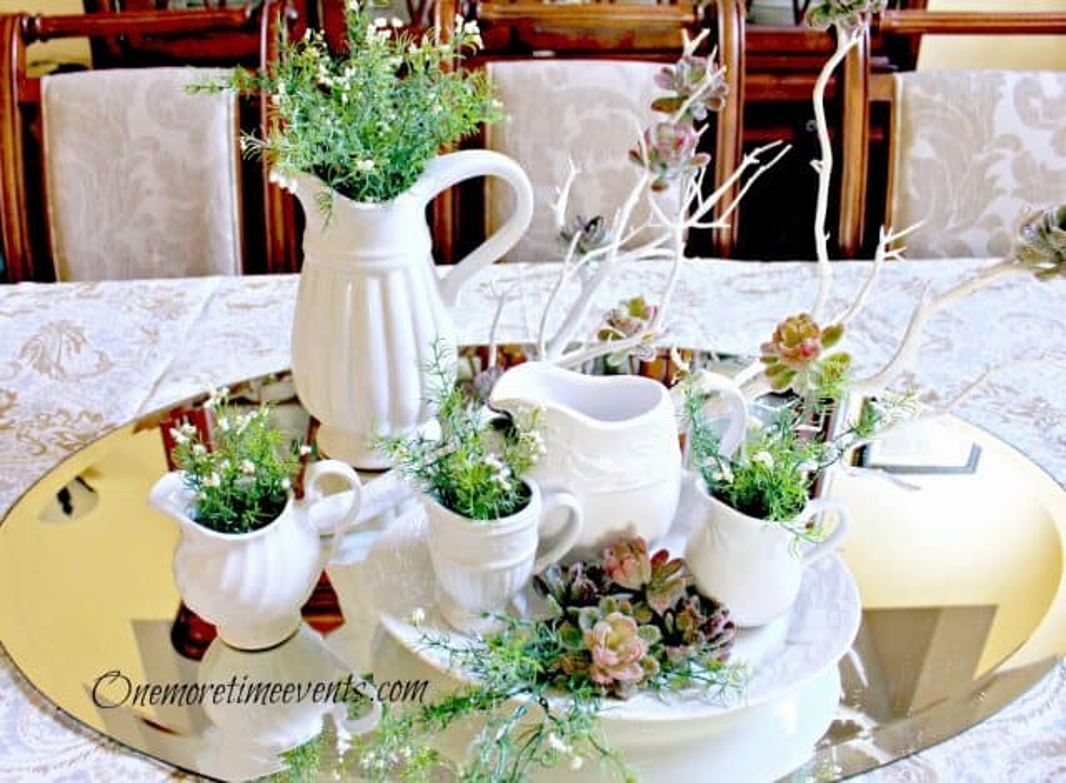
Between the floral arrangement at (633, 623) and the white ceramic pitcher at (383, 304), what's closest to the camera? the floral arrangement
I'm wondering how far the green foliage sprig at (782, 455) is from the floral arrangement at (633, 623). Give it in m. 0.160m
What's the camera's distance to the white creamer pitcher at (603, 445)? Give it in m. 1.132m
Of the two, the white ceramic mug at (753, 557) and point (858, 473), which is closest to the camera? the white ceramic mug at (753, 557)
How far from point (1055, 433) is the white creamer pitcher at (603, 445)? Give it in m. 0.566m
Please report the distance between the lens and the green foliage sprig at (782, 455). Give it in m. 1.120m
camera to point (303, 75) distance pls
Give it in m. 1.218m
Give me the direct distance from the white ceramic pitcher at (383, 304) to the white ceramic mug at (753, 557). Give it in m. 0.374m
